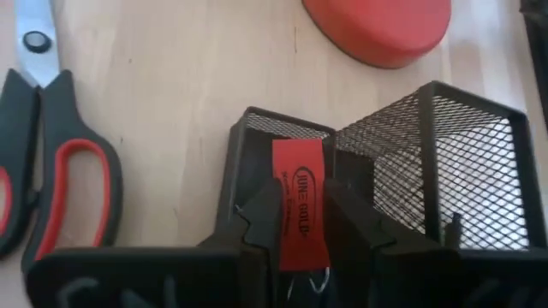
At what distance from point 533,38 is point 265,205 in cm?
42.5

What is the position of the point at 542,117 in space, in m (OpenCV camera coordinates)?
(0.299, -0.039, 0.306)

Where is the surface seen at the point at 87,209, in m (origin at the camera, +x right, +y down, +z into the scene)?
(-0.091, 0.028, 0.135)

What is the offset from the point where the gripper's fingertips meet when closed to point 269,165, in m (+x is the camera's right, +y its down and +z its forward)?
(-0.013, -0.011, 0.059)

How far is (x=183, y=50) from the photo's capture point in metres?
0.17

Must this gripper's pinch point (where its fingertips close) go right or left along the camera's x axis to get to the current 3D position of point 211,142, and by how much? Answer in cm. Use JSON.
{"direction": "left", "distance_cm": 4.8}

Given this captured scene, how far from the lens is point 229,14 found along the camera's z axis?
18.9 centimetres

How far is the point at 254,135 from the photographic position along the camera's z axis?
17.0 cm

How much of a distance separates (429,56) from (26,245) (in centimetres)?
31.7

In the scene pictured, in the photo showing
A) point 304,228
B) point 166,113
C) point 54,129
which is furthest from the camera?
point 166,113

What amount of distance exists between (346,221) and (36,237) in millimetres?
132

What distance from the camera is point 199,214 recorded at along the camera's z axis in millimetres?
156

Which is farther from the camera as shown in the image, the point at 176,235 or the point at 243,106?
the point at 243,106

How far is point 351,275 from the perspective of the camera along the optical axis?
0.240 ft

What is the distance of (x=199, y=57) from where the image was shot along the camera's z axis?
174 mm

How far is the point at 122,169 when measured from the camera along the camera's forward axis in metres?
0.14

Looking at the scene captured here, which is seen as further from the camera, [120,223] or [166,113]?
[166,113]

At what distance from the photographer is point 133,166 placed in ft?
0.48

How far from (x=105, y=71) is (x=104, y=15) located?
0.04m

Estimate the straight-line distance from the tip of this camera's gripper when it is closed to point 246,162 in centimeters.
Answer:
6.2

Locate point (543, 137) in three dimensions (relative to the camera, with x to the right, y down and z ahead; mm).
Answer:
(293, -16, 299)

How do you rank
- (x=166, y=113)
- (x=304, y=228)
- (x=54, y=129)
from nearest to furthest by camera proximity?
(x=304, y=228)
(x=54, y=129)
(x=166, y=113)

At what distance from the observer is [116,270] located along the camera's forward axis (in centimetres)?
3.5

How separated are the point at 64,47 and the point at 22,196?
8.0 centimetres

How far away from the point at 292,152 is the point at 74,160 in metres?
0.11

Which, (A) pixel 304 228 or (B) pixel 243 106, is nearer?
(A) pixel 304 228

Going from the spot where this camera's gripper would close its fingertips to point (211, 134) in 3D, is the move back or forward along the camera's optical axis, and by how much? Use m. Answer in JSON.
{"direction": "forward", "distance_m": 0.058}
